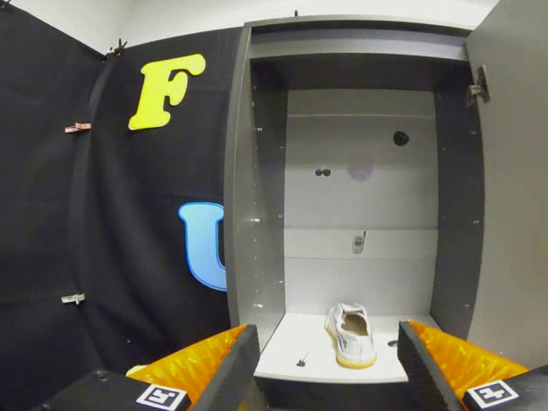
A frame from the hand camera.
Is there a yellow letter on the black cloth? Yes, a yellow F.
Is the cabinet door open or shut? The cabinet door is open.
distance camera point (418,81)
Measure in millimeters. 478 millimetres
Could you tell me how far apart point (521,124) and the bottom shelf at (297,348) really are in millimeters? 514 millimetres
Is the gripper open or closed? The gripper is open, with its two fingers spread apart.
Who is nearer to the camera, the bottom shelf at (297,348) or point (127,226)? the bottom shelf at (297,348)
